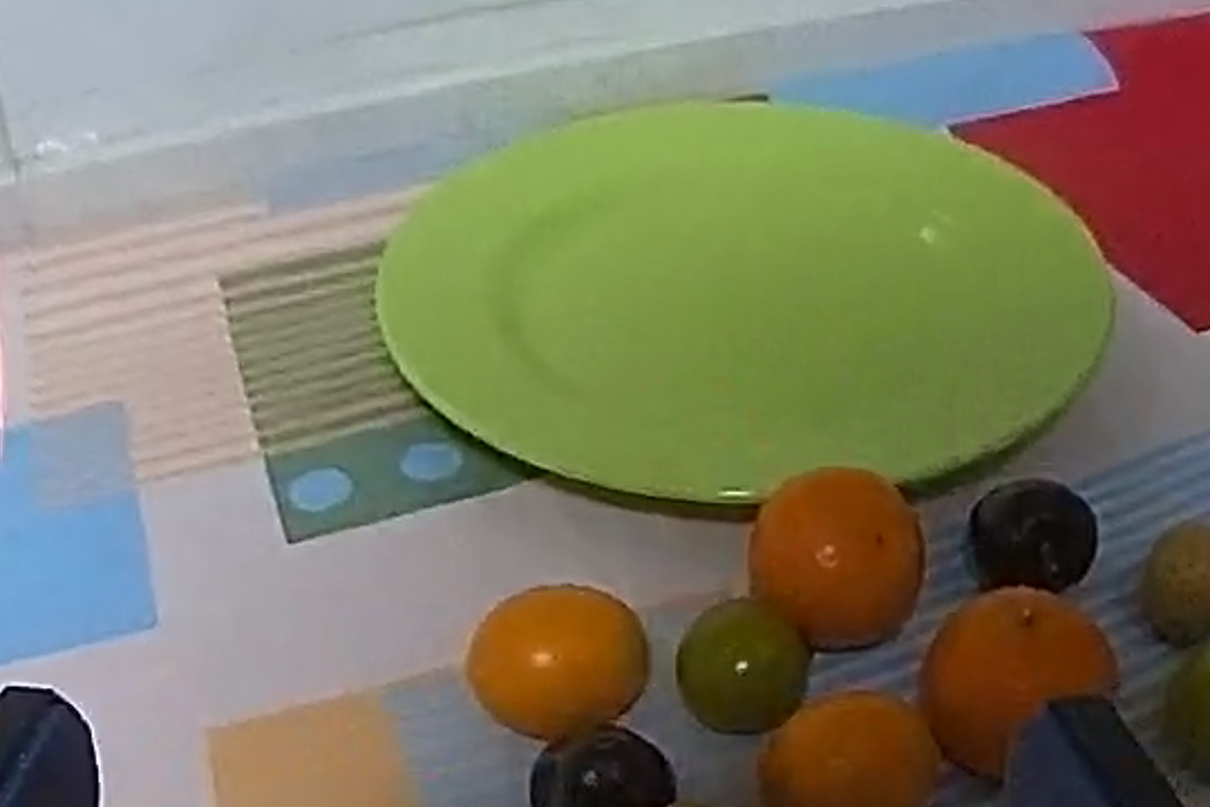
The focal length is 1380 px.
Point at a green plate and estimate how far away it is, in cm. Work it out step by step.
Location: (658, 302)
Edges: (376, 302), (1110, 302)
Apparent size = 1110 − 376 = 734 px
Real size ≈ 21.7 cm
Depth = focal length × real size ÷ apparent size = 1380 × 21.7 ÷ 734 = 40.8 cm
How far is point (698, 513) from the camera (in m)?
0.347
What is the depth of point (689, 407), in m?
0.377
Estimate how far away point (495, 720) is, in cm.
29.5
